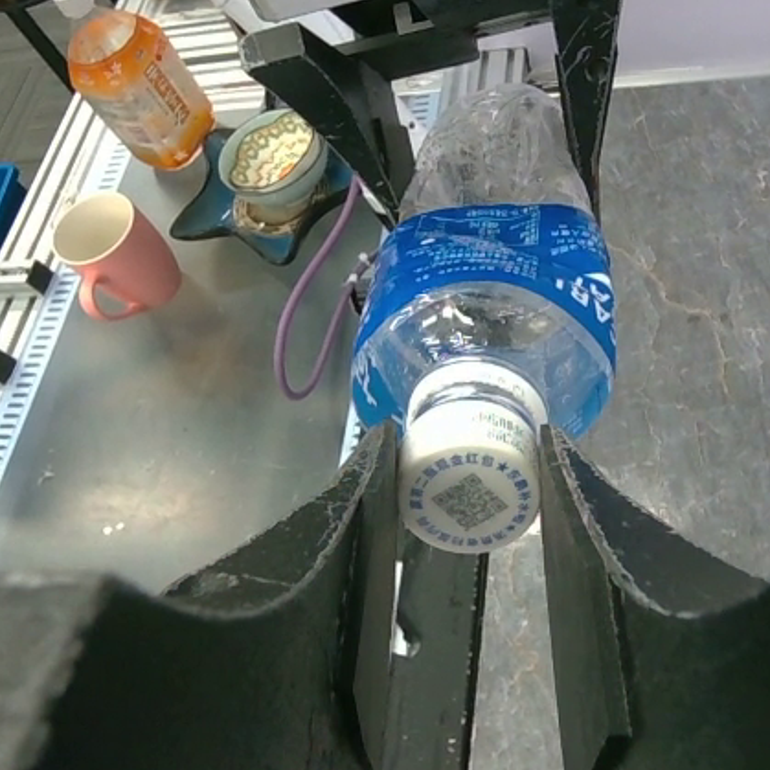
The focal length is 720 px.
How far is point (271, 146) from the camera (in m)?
0.737
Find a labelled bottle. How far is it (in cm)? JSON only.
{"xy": [487, 331], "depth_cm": 16.7}
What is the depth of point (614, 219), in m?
0.681
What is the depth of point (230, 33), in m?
0.915
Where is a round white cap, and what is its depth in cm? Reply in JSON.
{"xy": [471, 447], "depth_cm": 13.4}
